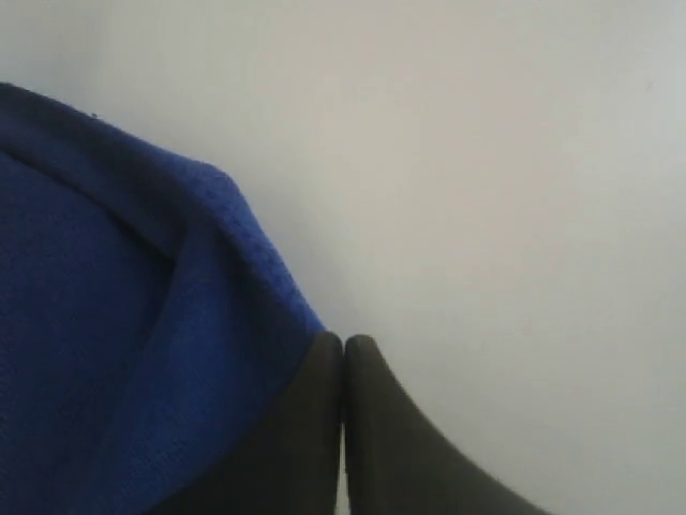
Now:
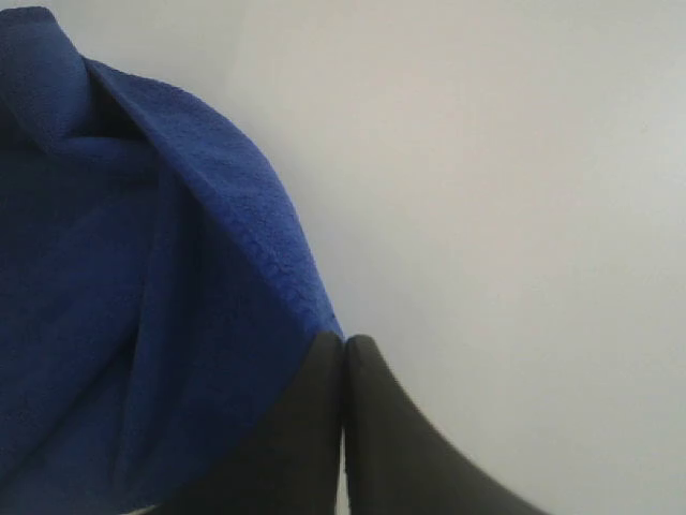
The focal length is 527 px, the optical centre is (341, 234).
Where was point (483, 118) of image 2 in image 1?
[435, 97]
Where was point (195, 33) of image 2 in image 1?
[58, 32]
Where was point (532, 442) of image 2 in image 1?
out of view
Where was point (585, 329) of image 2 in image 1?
[613, 378]
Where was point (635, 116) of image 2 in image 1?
[636, 71]
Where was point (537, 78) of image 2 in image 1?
[500, 38]
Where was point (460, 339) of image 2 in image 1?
[435, 410]
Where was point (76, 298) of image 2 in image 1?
out of view
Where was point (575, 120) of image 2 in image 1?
[557, 86]
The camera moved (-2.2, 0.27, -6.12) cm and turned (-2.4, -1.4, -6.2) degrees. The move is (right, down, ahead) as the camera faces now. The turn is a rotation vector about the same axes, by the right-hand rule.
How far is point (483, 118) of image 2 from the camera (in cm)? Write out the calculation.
Same point in image 1: (435, 97)
Lens distortion: small
With the camera's turn undone = (435, 97) rotated by (2.4, 1.4, 6.2) degrees = (465, 84)
Shift in y = 84 - 118 = -34 px
Pixels from centre = 84 - 234 = -150 px
Depth = (focal length · move down - pixels from centre · move ahead) / shift = (527 · 0.27 - (-150) · (-6.12)) / (-34) = (142.29 - 918) / (-34) = -775.71 / (-34) = 22.8 cm
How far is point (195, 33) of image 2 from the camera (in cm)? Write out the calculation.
Same point in image 1: (58, 32)
Lens distortion: small
With the camera's turn undone = (58, 32) rotated by (2.4, 1.4, 6.2) degrees = (94, -20)
Shift in x = 94 - 195 = -101 px
Pixels from centre = 94 - 341 = -247 px
Depth = (focal length · move right - pixels from centre · move ahead) / shift = (527 · (-2.2) - (-247) · (-6.12)) / (-101) = (-1159.4 - 1511.64) / (-101) = -2671.04 / (-101) = 26.4 cm
